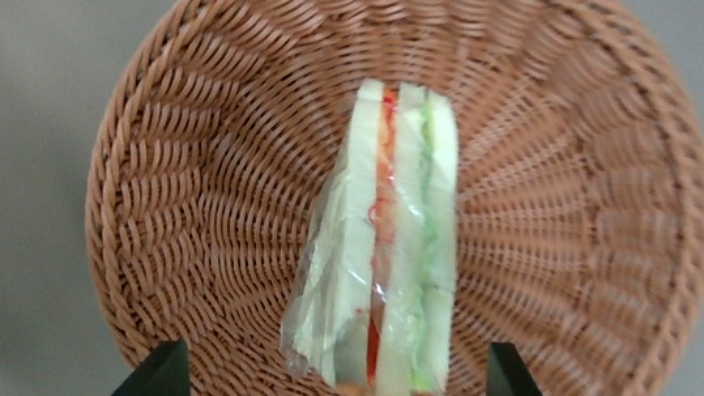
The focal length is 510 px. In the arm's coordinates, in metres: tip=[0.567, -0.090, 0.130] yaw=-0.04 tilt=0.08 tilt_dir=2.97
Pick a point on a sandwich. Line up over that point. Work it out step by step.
Sandwich: at (383, 259)
Where the gripper would land: (347, 331)
Gap right in the image ≈ 0.011 m
Gap up in the image ≈ 0.021 m
Image right, in the arm's axes = (cos(yaw), sin(yaw)) = (cos(-0.04), sin(-0.04)) = (0.999, -0.040)
Image up, in the arm's axes = (-sin(yaw), cos(yaw)) = (0.040, 0.999)
Move = gap right · image right + gap up · image up = 0.011 · (0.999, -0.040) + 0.021 · (0.040, 0.999) = (0.012, 0.021) m
New position = tip + move = (0.567, -0.090) + (0.012, 0.021) = (0.579, -0.069) m
Distance to move = √(0.012² + 0.021²) = 0.024 m
Lined up before moving (within 0.02 m)? 0.024 ≥ 0.02, so no
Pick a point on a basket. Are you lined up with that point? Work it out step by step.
Basket: at (572, 194)
Where the gripper would land: (347, 331)
Gap right in the image ≈ 0.106 m
Gap up in the image ≈ 0.030 m
Image right, in the arm's axes = (cos(yaw), sin(yaw)) = (cos(-0.04), sin(-0.04)) = (0.999, -0.040)
Image up, in the arm's axes = (-sin(yaw), cos(yaw)) = (0.040, 0.999)
Move = gap right · image right + gap up · image up = 0.106 · (0.999, -0.040) + 0.030 · (0.040, 0.999) = (0.107, 0.026) m
New position = tip + move = (0.567, -0.090) + (0.107, 0.026) = (0.674, -0.064) m
Distance to move = √(0.107² + 0.026²) = 0.110 m
Lined up (within 0.02 m)? 0.110 ≥ 0.02, so no
